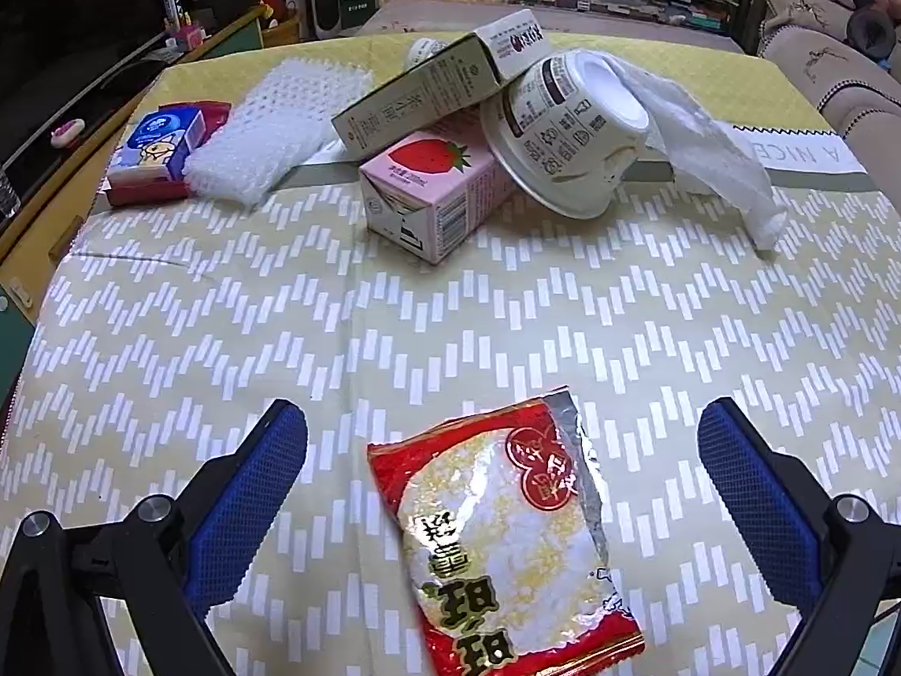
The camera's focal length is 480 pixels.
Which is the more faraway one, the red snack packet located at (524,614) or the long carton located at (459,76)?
The long carton

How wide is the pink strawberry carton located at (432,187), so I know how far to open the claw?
0.077 m

